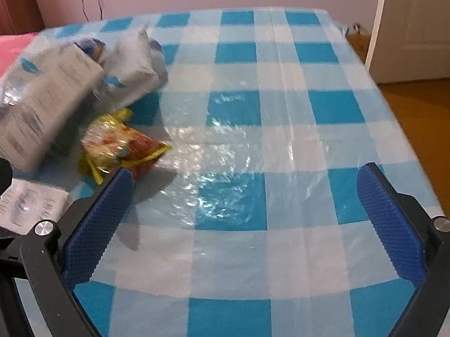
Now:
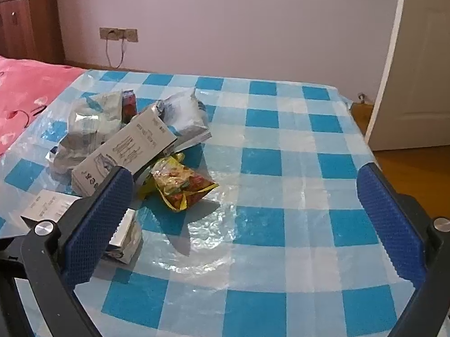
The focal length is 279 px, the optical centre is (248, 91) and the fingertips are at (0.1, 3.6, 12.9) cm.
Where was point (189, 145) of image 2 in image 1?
[135, 98]
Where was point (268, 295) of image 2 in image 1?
[246, 304]
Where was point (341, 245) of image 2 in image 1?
[347, 222]
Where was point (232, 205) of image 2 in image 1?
[195, 172]
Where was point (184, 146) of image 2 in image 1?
[128, 99]
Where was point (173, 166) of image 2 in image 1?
[110, 128]
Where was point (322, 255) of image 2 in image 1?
[320, 239]
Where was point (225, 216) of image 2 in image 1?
[185, 189]
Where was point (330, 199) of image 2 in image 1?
[329, 154]
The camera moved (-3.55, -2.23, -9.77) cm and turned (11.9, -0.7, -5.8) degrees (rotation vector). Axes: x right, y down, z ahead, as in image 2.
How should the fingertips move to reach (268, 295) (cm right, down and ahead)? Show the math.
In image 1: (246, 304)
Lens distortion: large, but it has little effect on this depth
Without the rotation = (246, 304) rotated by (-11.9, 0.7, 5.8) degrees = (220, 413)
Parallax in y = 413 - 295 = 118 px
Pixels from centre = 413 - 91 = 322 px
Depth = (focal length · move down - pixels from centre · move ahead) / parallax = (279 · (-2.23) - 322 · (-9.77)) / 118 = (-622.17 - (-3145.94)) / 118 = 2523.77 / 118 = 21.4 cm
Right of the camera ≈ 1.9 cm
Down from the camera ≈ 19.7 cm
From the fingertips = (right, down, depth) - fingertips = (1.9, 19.7, 21.4) - (0.1, 3.6, 12.9) = (1.8, 16.1, 8.5) cm
Would closing now pinch that exact spot? no
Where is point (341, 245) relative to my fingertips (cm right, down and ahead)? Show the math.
In image 1: (347, 222)
Lens distortion: too large to triangulate
Estimated depth ≈ 26.8 cm
Right of the camera ≈ 10.6 cm
Down from the camera ≈ 17.5 cm
From the fingertips = (right, down, depth) - fingertips = (10.6, 17.5, 26.8) - (0.1, 3.6, 12.9) = (10.5, 13.9, 13.9) cm
Would closing now pinch that exact spot? no
